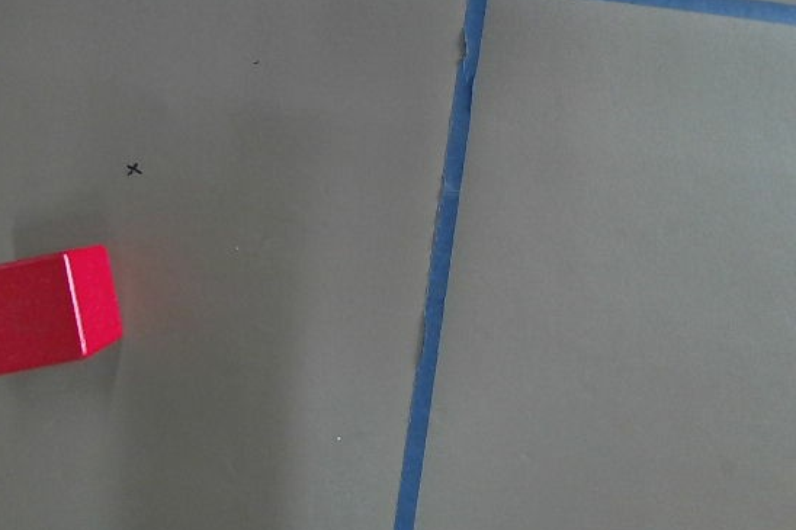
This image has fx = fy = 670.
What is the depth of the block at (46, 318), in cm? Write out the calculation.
Actual size ≈ 4.8 cm
Edges: (34, 258), (55, 362)
Size in pixels = √((55 − 34)² + (362 − 258)²) = 106 px
Distance = focal length × actual size ÷ size in pixels = 670 × 4.8 ÷ 106 = 30.3 cm
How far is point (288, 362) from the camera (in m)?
0.35
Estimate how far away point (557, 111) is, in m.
0.35
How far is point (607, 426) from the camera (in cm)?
34.6
